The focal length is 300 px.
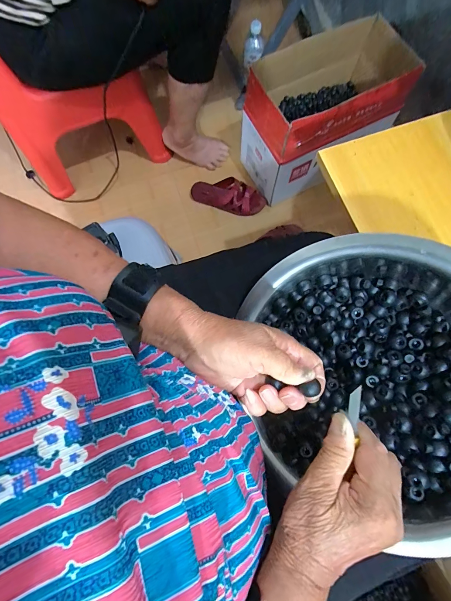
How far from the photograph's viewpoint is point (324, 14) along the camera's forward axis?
1185 millimetres

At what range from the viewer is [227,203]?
3.080 ft

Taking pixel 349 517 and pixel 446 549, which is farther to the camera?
pixel 446 549

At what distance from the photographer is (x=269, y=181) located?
85.9 centimetres

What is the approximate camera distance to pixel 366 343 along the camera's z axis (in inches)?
13.16

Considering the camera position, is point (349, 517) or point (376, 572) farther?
point (376, 572)

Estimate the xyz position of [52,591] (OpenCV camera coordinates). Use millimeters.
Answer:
(-67, 113, 116)

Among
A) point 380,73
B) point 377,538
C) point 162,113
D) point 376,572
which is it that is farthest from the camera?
point 162,113

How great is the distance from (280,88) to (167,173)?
0.414 meters

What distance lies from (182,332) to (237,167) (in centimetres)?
92.3

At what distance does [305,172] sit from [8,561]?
939 millimetres

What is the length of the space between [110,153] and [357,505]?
113.3 cm

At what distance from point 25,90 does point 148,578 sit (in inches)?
35.68

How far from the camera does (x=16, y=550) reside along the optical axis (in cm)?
11.6

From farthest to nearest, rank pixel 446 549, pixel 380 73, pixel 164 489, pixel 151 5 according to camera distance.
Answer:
pixel 380 73, pixel 151 5, pixel 446 549, pixel 164 489

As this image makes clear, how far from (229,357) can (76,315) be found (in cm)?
12.1

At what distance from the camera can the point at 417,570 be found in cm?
63.1

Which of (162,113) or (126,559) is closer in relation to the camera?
(126,559)

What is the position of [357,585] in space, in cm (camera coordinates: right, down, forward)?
(28.8, 62.0, 65.1)

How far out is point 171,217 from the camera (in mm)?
950

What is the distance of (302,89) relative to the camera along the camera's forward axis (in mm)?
871

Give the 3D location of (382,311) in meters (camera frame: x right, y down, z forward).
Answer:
(0.176, 0.012, 0.335)

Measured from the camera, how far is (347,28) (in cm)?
76.1
